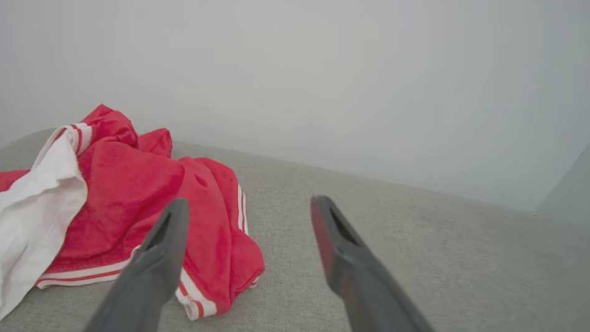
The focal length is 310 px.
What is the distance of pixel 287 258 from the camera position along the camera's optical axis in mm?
292

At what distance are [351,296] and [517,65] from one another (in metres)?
0.682

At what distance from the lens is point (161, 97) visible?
0.547 meters

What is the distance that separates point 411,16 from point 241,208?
44.2 cm

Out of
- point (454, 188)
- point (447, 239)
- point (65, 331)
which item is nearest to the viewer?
point (65, 331)

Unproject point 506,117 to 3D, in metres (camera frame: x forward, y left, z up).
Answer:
(0.651, -0.412, 0.097)

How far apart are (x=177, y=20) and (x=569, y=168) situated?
2.867 ft

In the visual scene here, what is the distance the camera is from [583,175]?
0.762 meters

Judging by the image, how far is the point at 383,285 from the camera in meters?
0.074

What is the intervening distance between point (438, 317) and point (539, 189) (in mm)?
642

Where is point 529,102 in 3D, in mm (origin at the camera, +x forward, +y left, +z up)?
(640, -449, 123)

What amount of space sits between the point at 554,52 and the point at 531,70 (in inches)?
1.79

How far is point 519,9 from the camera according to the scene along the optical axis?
544 mm

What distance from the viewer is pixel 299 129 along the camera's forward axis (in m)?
0.609

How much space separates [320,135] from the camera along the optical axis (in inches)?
24.48

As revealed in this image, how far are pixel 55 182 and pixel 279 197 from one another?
0.758 feet

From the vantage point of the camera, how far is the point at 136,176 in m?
0.241

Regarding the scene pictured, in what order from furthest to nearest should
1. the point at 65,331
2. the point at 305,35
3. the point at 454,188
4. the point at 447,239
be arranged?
the point at 454,188 → the point at 305,35 → the point at 447,239 → the point at 65,331

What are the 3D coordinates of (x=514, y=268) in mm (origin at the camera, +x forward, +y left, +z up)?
(372, -243, -113)

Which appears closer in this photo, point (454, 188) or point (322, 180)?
point (322, 180)

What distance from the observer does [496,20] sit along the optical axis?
550 millimetres

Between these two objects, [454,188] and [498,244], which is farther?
[454,188]
